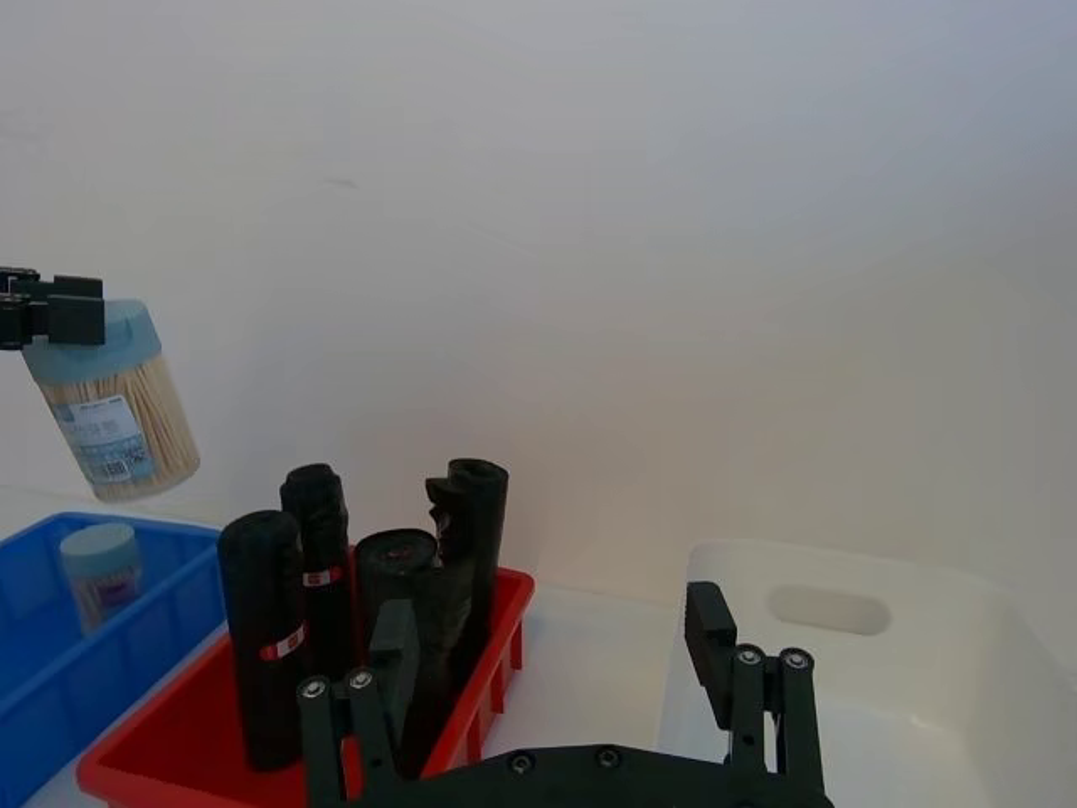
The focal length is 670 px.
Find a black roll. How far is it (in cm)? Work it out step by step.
Pixel: (259, 556)
Edges: (232, 644), (304, 637)
Size in the image = sqrt((304 - 232)**2 + (644 - 637)**2) = 72 px
Physical size ~ 4.0 cm
Distance from the camera = focal length * physical size / size in the image = 670 * 4.0 / 72 = 37.2 cm
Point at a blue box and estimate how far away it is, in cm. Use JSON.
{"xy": [69, 682], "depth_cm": 40.5}
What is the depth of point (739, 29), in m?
0.439
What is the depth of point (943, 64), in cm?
41.1
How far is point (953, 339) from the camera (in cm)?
45.6
